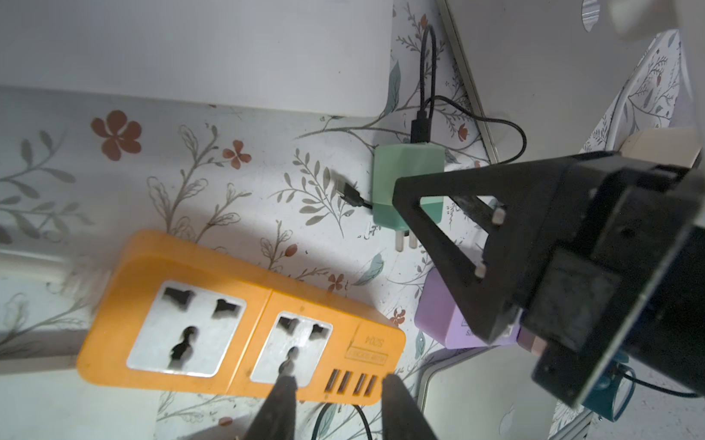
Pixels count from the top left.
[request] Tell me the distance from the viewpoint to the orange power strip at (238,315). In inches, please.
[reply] Around 4.7 inches.
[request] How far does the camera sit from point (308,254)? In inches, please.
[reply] Around 6.3 inches.
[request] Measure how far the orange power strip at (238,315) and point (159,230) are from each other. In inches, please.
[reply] Around 1.9 inches.
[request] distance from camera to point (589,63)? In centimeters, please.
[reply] Around 25.9 centimeters.
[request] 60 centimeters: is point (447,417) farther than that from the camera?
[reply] No.
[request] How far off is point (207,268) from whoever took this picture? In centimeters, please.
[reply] Around 11.2 centimeters.
